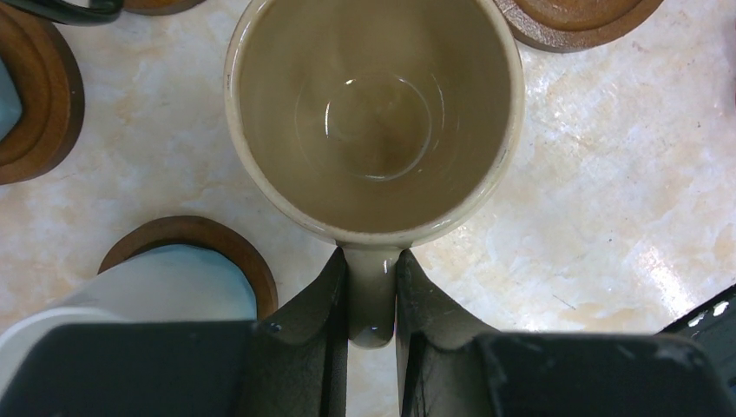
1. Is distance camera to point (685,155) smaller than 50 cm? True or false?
true
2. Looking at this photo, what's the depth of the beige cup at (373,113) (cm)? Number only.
15.3
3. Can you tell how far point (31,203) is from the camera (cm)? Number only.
22.3
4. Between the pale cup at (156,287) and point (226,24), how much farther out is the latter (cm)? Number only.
3.9
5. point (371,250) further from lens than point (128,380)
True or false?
true
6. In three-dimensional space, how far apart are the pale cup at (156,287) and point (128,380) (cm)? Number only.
15.4
